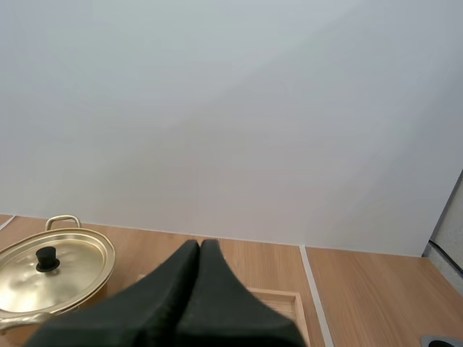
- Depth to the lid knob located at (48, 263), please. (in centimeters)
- 36.8 cm.
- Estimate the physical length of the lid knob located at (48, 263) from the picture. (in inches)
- 1.3 in end to end.
